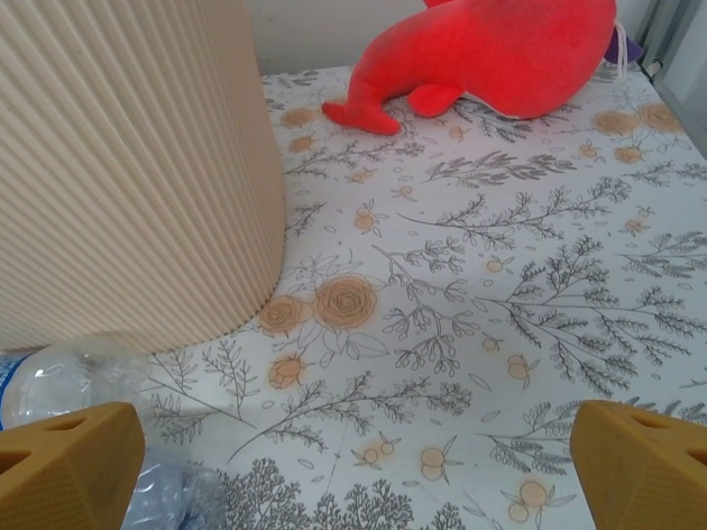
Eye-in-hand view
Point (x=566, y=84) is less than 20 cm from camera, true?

No.

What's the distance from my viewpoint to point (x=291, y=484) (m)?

0.219 m.

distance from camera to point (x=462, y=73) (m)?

Maybe 0.341 m.

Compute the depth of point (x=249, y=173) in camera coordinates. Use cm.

The depth is 22.6 cm.

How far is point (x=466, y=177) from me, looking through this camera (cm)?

Somewhere near 32.8 cm.

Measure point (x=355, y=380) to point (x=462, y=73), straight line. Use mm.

The distance is about 248 mm.

